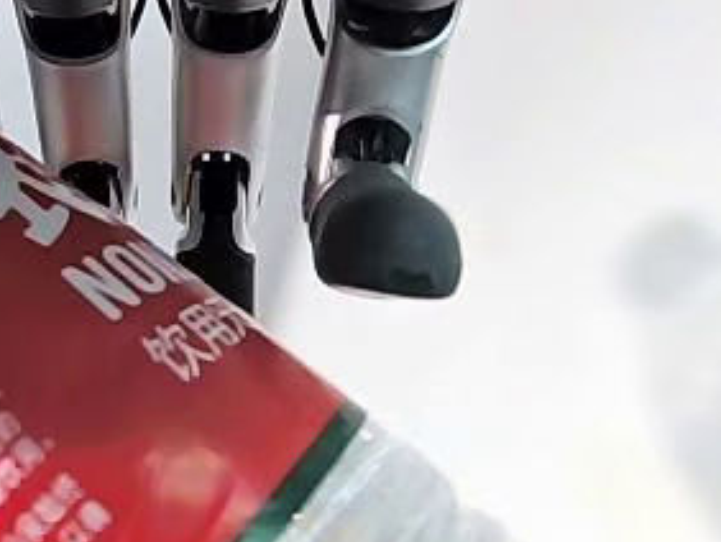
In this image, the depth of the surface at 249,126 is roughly 6 inches.
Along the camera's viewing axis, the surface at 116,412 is 3 inches out.
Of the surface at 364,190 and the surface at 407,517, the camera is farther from the surface at 364,190.
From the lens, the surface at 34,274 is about 3 inches away.
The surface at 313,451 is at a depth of 3 inches.
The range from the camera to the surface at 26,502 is 3 inches.
